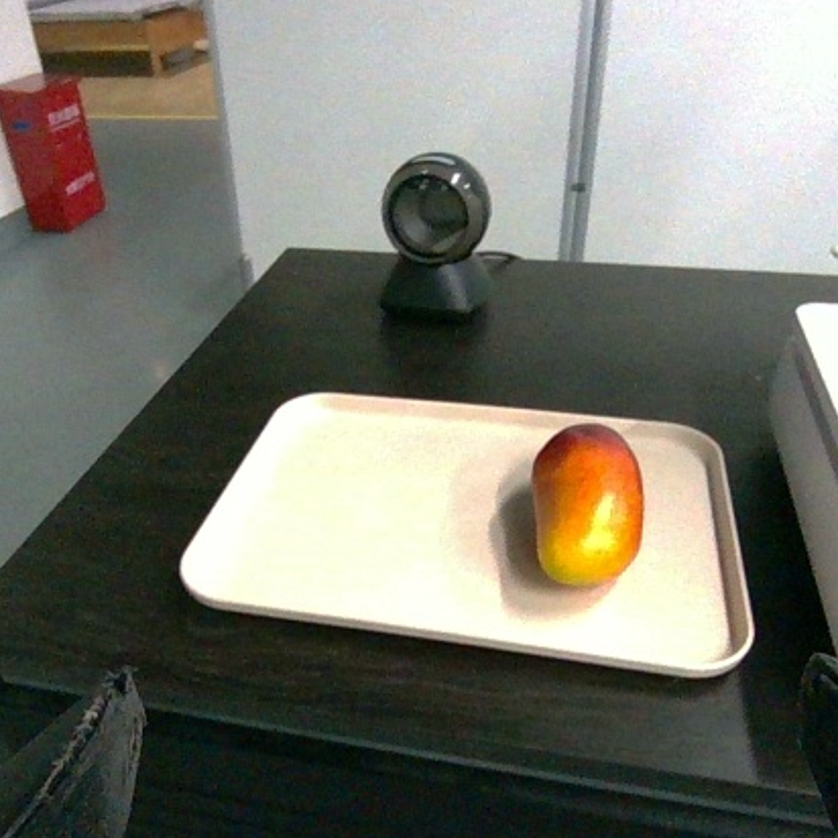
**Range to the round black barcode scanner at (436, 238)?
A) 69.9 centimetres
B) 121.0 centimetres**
A) 69.9 centimetres

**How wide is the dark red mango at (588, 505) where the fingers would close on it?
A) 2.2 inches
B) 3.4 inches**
A) 2.2 inches

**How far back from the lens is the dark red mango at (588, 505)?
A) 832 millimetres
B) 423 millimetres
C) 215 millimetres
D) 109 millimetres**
B) 423 millimetres

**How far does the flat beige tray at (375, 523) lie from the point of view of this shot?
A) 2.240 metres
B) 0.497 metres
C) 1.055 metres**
B) 0.497 metres

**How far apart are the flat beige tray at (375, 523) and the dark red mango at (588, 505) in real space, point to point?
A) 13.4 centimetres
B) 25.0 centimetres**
A) 13.4 centimetres

